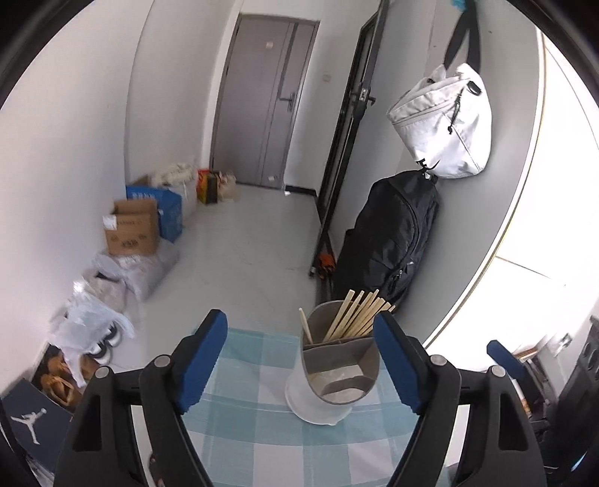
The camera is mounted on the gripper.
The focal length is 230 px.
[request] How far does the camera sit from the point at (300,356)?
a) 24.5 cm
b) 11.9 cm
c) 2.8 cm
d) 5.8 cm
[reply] a) 24.5 cm
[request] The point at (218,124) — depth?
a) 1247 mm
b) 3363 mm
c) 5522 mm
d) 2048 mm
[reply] d) 2048 mm
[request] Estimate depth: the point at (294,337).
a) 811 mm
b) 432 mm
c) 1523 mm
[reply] b) 432 mm
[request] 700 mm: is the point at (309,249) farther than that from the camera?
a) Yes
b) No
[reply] a) Yes
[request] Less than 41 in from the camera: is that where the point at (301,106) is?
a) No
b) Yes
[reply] a) No
